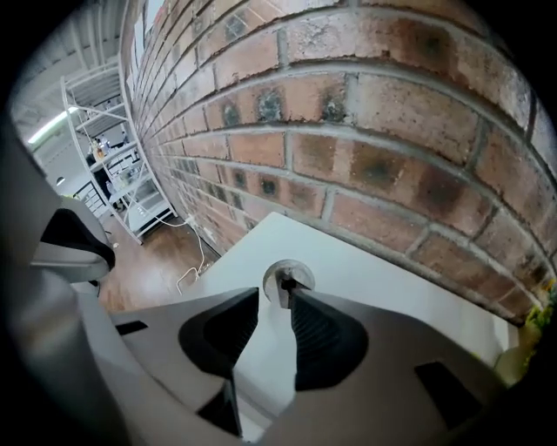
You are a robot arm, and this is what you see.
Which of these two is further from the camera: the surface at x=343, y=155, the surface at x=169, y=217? the surface at x=169, y=217
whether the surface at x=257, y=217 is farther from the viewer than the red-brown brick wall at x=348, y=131 yes
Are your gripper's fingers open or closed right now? There is a narrow gap between the dark fingertips, so the gripper looks slightly open.
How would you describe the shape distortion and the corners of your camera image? Strong fisheye distortion with dark corners
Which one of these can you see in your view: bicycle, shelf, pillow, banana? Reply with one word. Shelf
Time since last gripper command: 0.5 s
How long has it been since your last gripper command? 0.5 s
